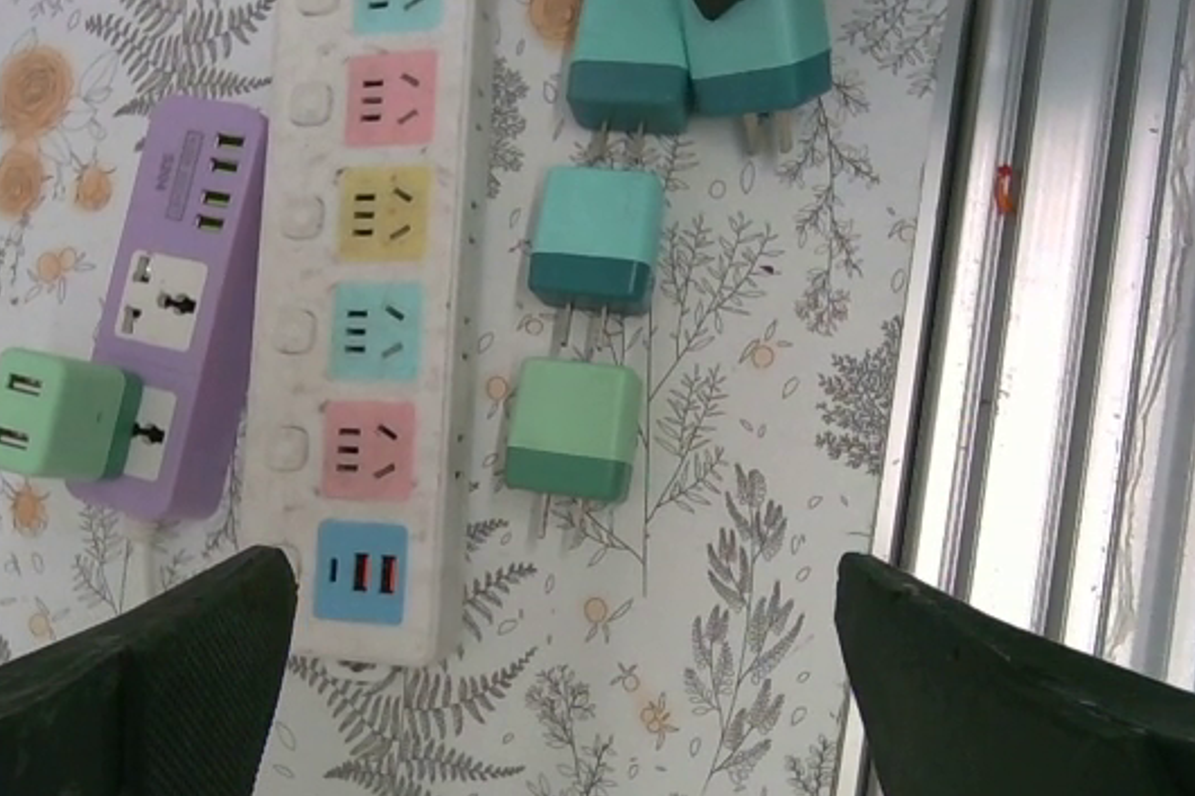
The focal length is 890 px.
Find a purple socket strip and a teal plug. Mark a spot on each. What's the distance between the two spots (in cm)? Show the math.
Purple socket strip: at (179, 314), depth ≈ 32.8 cm
Teal plug: at (57, 420), depth ≈ 28.5 cm
Offset across the image ≈ 4.7 cm
Depth offset = 32.8 - 28.5 = 4.3 cm
Straight-line distance = √(offset across the image² + depth offset²) = √(4.7² + 4.3²) = 6.4 cm
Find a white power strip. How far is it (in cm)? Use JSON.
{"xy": [359, 416], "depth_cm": 30.9}
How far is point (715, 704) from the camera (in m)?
0.306
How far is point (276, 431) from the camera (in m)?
0.314
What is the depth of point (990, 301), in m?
0.294
